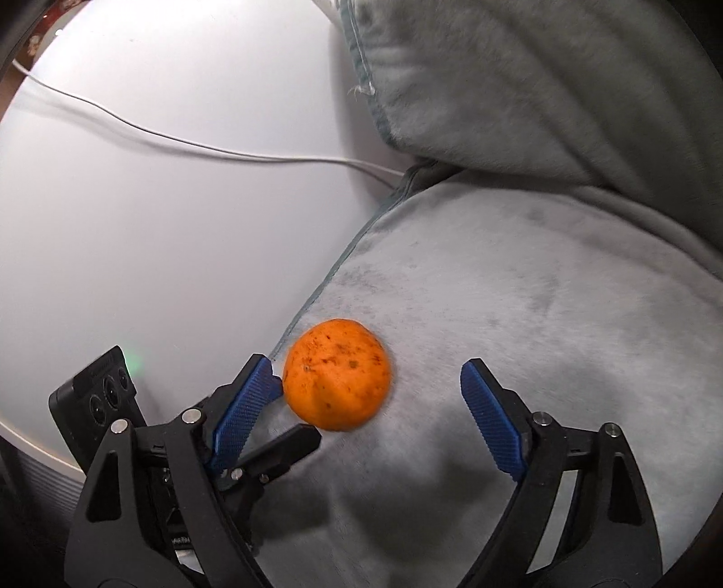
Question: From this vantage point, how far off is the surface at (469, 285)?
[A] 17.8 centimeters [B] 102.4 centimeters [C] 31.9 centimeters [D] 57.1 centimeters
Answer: A

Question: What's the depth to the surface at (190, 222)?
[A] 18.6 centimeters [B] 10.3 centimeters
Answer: A

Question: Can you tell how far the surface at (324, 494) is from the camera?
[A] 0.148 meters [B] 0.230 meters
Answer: A

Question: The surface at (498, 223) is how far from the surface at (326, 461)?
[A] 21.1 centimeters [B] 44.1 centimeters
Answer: A

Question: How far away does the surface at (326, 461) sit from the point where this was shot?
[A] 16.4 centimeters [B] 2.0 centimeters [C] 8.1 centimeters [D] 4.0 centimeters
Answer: A

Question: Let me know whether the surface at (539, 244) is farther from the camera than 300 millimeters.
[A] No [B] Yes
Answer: A

